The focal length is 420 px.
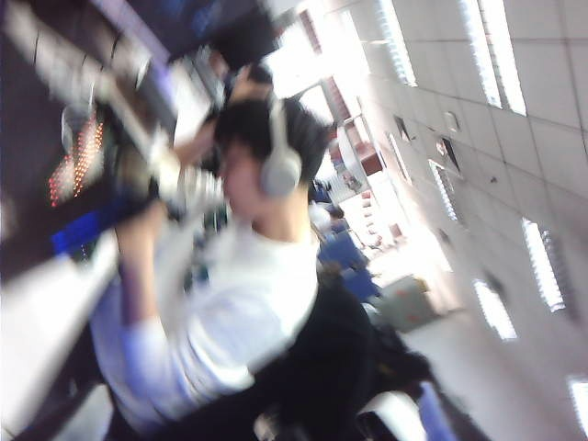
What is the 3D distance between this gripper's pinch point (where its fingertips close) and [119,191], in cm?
40.4

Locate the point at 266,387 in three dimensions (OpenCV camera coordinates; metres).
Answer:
(-0.065, 0.309, 0.780)

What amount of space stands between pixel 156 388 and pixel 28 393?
30.1 cm

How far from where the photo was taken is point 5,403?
1.460 feet

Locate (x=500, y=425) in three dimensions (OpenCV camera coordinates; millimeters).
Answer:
(2188, 2254, 4621)

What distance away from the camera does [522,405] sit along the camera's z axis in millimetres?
4666

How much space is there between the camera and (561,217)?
282.4 cm

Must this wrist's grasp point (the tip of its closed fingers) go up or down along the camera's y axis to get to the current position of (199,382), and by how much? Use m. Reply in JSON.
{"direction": "down", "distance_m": 0.252}

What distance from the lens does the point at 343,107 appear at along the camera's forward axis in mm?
5861

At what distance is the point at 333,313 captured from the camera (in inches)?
32.49

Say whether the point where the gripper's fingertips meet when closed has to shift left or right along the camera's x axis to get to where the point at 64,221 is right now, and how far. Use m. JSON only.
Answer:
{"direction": "left", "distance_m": 0.252}

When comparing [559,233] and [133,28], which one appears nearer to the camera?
[133,28]

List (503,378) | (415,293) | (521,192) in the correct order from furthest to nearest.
(415,293) > (503,378) > (521,192)

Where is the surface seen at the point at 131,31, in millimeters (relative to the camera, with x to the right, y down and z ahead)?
(-445, -498, 1098)

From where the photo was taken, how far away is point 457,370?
5061mm

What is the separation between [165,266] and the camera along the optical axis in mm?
951

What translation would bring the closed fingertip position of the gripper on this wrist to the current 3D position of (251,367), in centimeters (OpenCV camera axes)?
(-8.5, 23.6, 68.6)

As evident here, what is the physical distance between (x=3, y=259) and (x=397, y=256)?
216.57 inches

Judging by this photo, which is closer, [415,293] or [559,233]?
[559,233]

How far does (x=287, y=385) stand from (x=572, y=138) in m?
2.429

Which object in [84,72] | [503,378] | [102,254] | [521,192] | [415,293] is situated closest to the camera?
[102,254]

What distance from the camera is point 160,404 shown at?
0.761 m

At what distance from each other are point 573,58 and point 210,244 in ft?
7.350

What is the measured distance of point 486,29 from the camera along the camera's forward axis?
9.137 feet

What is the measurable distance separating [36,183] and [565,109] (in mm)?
2659

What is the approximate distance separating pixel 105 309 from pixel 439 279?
17.552 feet

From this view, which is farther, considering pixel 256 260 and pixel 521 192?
pixel 521 192
